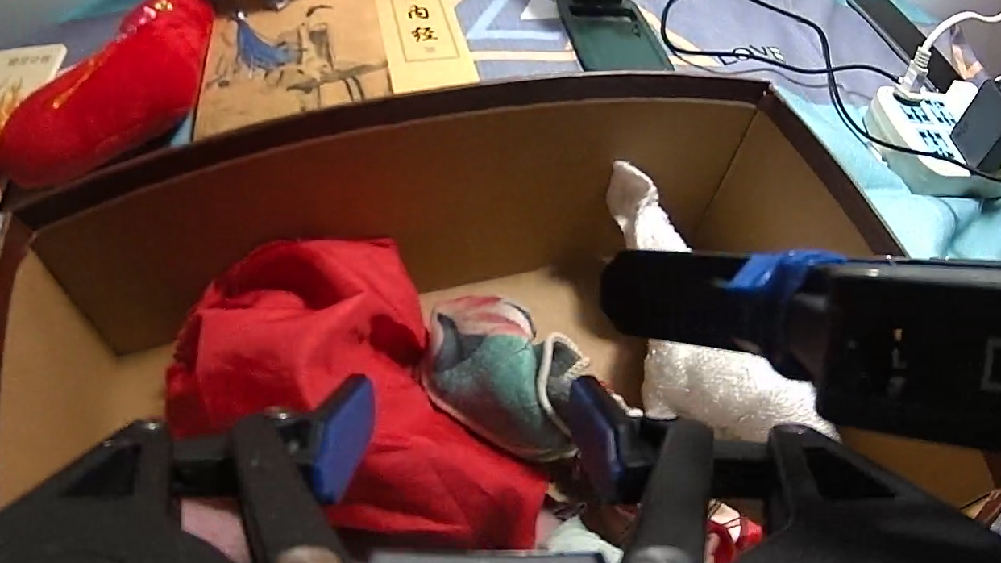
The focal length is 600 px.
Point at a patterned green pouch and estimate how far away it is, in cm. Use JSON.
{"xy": [494, 368], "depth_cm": 19.9}
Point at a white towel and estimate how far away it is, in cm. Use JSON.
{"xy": [712, 376], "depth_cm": 22.5}
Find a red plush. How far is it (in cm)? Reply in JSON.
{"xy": [107, 93], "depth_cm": 29.9}
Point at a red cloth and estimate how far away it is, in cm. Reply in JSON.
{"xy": [325, 319], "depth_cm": 17.2}
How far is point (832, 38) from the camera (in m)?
0.482
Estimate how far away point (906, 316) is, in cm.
5.6
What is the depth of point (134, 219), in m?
0.192
